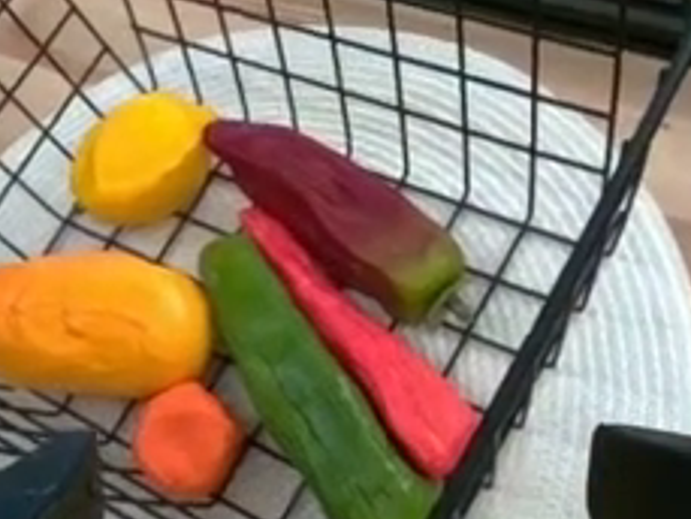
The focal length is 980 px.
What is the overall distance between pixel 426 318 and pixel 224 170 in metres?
0.13

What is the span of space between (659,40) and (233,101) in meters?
0.19

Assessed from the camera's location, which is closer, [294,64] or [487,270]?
[487,270]

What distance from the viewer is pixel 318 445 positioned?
34.4cm

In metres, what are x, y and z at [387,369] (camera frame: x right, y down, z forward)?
(0.015, 0.040, 0.357)

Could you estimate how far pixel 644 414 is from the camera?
0.36 meters

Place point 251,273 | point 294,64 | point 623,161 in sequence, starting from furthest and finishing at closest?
point 294,64 > point 251,273 > point 623,161

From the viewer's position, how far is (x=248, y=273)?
384mm

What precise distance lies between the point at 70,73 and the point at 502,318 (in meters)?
0.27

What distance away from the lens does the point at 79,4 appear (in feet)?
1.77

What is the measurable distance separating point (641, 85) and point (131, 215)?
0.23 meters

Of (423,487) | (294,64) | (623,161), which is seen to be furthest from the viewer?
(294,64)

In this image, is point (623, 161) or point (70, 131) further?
point (70, 131)

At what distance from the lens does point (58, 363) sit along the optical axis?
0.37 metres

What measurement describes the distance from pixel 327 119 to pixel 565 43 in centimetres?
11.0

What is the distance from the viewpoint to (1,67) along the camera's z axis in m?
0.54

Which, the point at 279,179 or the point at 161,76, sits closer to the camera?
the point at 279,179

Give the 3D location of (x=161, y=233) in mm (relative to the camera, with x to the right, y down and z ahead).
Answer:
(-85, -12, 448)

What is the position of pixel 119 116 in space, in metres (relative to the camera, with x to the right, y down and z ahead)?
(-0.102, -0.064, 0.435)

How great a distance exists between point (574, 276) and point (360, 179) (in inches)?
5.79

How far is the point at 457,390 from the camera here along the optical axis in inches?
14.86

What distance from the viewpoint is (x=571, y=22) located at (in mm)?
449

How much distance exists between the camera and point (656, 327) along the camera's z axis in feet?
1.23
